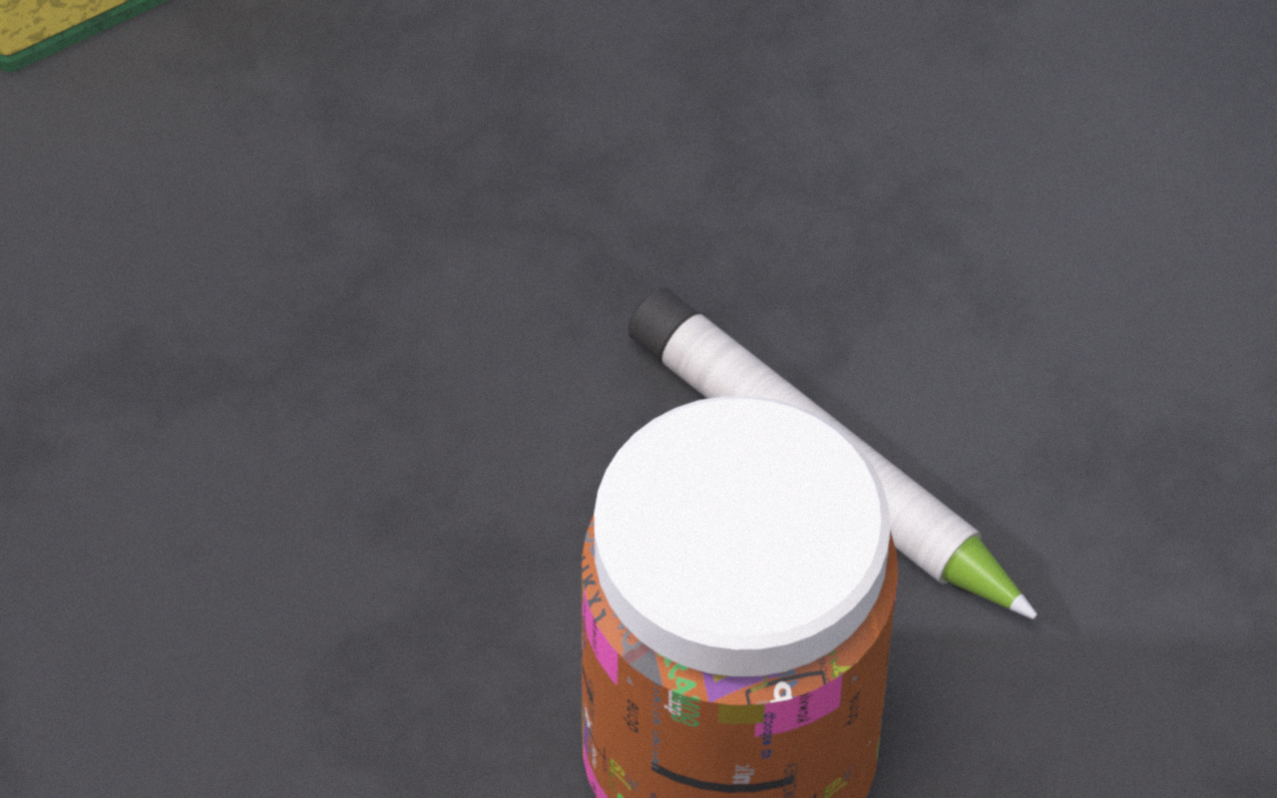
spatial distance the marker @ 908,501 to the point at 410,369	12 centimeters
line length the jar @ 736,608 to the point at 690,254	18 centimeters
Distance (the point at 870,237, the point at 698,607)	19 centimeters
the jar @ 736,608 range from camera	91 centimeters
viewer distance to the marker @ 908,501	103 centimeters
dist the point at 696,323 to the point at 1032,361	8 centimeters
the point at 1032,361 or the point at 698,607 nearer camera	the point at 698,607
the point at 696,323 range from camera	105 centimeters
